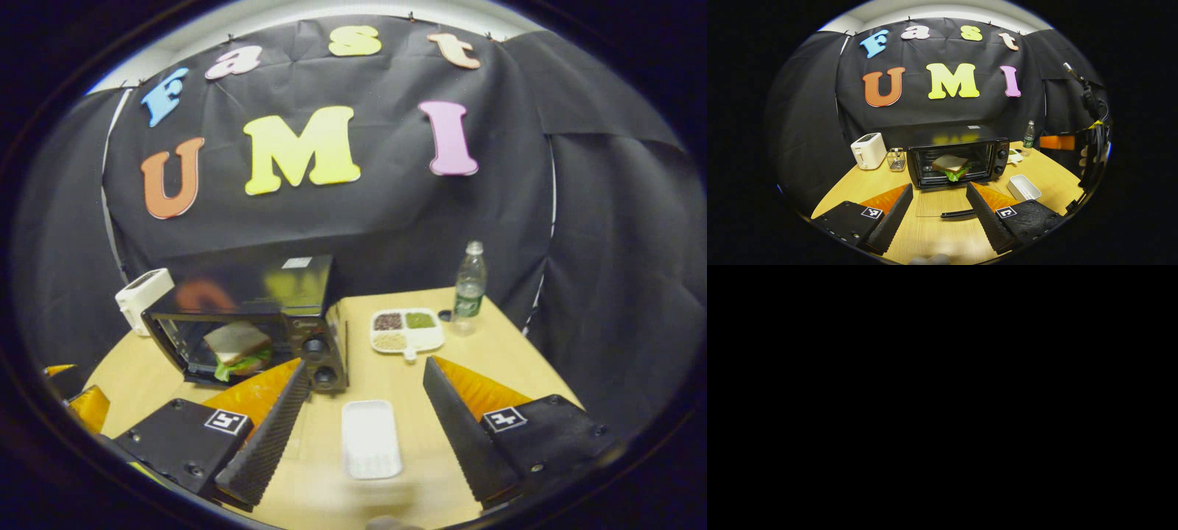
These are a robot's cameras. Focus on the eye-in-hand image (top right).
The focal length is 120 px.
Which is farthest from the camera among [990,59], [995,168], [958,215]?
[990,59]

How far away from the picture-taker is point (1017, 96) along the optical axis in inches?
27.06

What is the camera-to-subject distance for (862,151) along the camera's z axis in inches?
17.21

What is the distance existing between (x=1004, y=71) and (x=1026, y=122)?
1.558 ft

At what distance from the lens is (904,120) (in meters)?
0.681

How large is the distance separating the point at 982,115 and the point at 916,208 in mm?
669

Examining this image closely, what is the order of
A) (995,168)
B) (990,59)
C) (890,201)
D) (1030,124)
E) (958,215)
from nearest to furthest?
1. (890,201)
2. (958,215)
3. (995,168)
4. (1030,124)
5. (990,59)

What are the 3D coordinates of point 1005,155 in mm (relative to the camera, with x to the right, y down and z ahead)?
(198, 68, 321)

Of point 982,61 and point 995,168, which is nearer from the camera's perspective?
point 995,168

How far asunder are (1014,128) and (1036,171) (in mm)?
473

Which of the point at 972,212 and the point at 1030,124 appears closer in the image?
the point at 972,212

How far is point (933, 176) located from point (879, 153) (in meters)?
0.336

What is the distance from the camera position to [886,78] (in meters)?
0.608

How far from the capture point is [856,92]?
59.5 cm

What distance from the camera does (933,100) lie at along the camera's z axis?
67.3cm

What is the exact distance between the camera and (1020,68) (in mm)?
618

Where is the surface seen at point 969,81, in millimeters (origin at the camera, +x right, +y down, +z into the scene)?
(183, -395, 667)

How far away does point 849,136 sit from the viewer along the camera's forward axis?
675 millimetres

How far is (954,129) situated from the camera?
472 mm

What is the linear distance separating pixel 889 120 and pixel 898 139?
0.497 ft

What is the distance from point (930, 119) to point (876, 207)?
25.31 inches

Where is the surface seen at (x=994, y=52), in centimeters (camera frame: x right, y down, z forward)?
(41.4, -72.4, 61.2)
